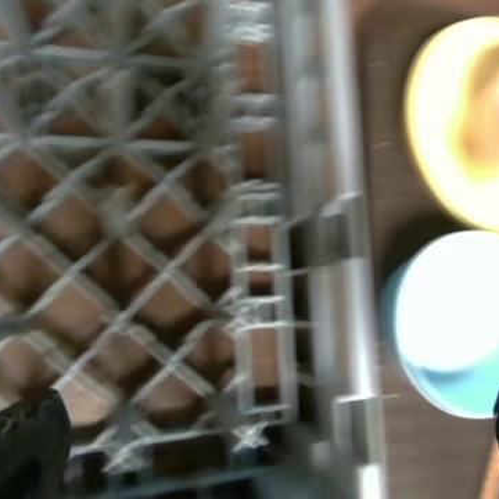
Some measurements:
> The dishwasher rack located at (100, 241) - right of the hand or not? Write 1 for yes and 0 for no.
0
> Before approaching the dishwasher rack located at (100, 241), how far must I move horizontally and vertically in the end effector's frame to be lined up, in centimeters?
The alignment correction needed for the dishwasher rack located at (100, 241) in the gripper frame is 10.6 centimeters left and 4.2 centimeters down.
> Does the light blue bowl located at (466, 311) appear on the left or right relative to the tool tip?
The side of the gripper that the light blue bowl located at (466, 311) is on is the right.
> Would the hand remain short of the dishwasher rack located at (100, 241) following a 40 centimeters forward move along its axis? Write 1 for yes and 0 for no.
0
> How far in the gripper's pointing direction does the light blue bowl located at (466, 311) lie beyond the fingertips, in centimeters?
The forward offset of the light blue bowl located at (466, 311) from the gripper's fingertips along the gripper's pointing direction is 20.0 centimeters.
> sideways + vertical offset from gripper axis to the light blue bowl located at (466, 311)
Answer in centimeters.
The sideways and vertical offset from the gripper's axis to the light blue bowl located at (466, 311) is 13.5 centimeters right and 10.9 centimeters down.
